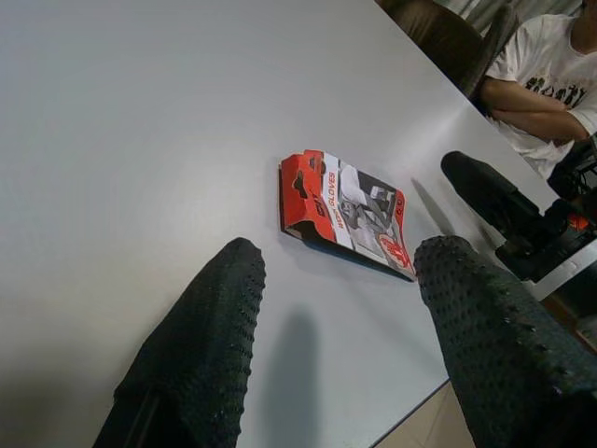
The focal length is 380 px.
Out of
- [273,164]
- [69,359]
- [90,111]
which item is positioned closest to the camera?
[69,359]

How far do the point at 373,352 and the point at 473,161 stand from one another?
0.164 meters

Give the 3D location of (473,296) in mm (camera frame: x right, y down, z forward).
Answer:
(34, 14, 74)

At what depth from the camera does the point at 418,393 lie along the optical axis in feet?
0.594

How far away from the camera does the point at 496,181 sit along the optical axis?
256 mm

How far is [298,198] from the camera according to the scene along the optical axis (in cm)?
19.2

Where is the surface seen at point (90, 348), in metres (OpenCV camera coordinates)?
(-0.062, 0.037, 0.111)

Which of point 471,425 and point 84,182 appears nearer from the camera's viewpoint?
point 471,425

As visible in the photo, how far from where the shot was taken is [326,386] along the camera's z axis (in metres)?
0.153

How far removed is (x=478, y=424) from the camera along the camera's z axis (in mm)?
68

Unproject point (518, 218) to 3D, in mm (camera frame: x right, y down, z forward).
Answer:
(142, -4, 247)

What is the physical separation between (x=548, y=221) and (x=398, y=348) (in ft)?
0.435

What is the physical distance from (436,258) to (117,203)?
11.6 centimetres

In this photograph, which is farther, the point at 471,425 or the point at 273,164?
the point at 273,164

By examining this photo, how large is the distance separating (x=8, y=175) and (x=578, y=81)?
4.167 feet

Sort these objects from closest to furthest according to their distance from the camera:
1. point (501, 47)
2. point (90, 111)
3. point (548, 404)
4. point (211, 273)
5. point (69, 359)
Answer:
point (548, 404) → point (211, 273) → point (69, 359) → point (90, 111) → point (501, 47)

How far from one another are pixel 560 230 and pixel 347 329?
155 millimetres

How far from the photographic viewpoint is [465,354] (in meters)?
0.074

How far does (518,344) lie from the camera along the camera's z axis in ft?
0.203

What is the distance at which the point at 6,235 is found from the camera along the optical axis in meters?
0.115

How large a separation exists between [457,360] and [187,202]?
0.125 m

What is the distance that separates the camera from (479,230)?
330 mm

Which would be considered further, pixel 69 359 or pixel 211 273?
pixel 69 359
